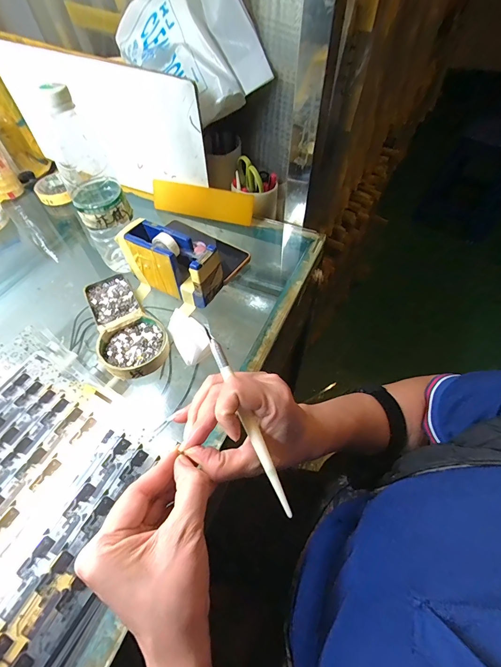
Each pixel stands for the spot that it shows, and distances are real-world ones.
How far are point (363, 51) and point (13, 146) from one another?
2.292ft

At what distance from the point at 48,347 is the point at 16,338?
0.467ft

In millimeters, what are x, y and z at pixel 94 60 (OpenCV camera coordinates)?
(-240, -423, 486)

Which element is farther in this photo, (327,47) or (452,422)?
(327,47)

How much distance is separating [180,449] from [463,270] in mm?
1755

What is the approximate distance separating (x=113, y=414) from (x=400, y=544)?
0.29 metres

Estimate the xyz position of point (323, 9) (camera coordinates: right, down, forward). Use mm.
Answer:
(77, -341, 330)

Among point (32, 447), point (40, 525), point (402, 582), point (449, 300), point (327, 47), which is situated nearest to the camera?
point (402, 582)

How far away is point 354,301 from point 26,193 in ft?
4.46

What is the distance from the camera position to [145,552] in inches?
7.32

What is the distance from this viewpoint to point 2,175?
23.59 inches

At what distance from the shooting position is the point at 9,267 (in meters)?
0.72

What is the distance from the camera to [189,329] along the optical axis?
0.40 meters

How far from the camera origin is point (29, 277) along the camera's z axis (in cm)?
75.4

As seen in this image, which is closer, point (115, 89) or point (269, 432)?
point (269, 432)

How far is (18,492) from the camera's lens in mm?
300

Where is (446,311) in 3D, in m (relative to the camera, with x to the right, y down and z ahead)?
(1.044, -0.116, 1.671)

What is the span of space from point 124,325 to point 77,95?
43.9 cm

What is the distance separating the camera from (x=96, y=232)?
432 millimetres

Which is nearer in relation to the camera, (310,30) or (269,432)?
(269,432)

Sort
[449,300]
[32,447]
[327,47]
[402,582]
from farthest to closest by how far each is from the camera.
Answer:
[449,300], [327,47], [32,447], [402,582]

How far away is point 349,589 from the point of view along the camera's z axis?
0.23 meters

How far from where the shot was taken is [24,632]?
0.802ft
